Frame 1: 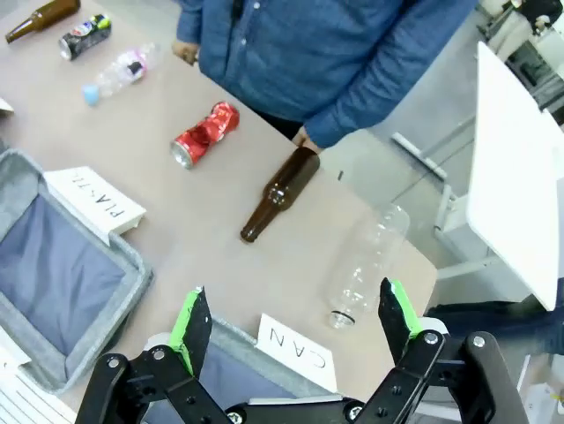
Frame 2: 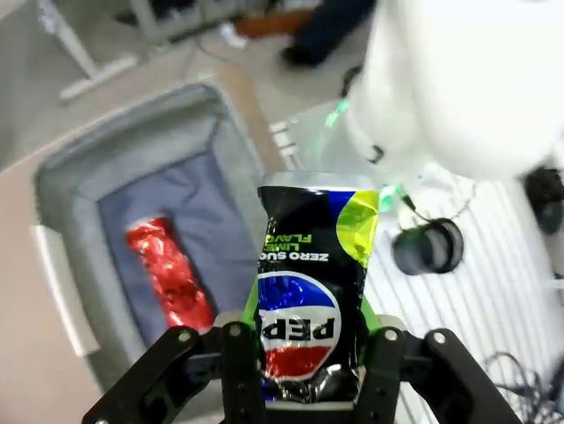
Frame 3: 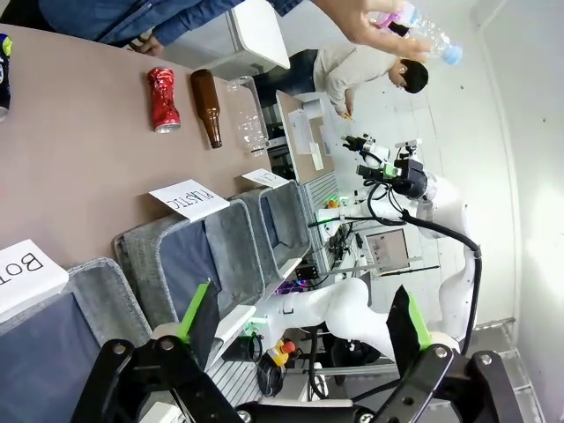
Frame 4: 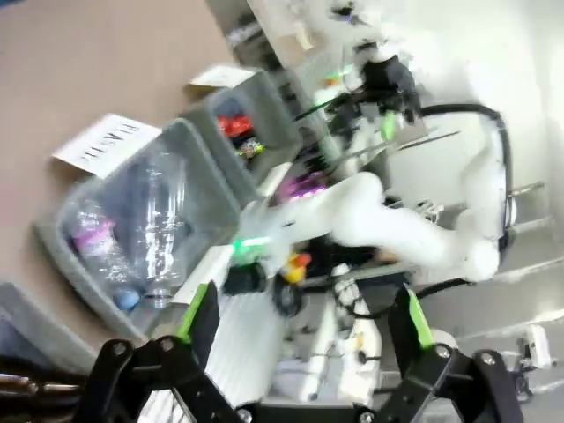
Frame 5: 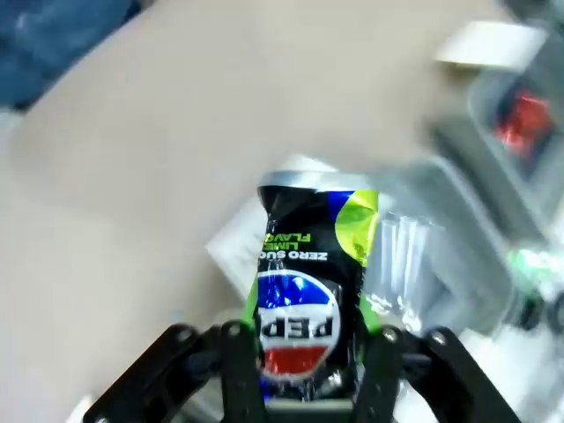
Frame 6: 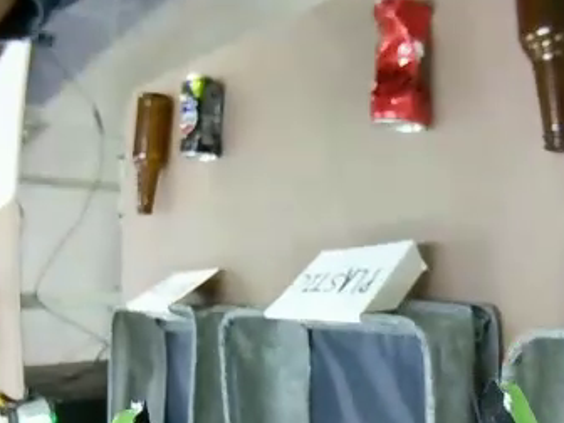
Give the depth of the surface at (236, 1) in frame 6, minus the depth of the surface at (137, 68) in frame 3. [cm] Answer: 159.1 cm
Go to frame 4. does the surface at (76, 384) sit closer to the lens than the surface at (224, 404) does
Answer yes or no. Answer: No
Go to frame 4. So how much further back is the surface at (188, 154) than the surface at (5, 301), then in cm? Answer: ~28.7 cm
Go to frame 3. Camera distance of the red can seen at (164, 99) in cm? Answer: ~56.2 cm
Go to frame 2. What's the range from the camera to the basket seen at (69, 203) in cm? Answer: ~33.5 cm
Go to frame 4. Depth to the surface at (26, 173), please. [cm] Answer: ~32.7 cm
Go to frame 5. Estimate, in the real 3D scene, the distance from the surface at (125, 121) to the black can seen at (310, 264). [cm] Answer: ~27.7 cm
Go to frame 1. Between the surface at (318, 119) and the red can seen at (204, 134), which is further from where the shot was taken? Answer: The surface at (318, 119)
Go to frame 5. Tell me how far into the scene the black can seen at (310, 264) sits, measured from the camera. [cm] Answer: ~12.1 cm
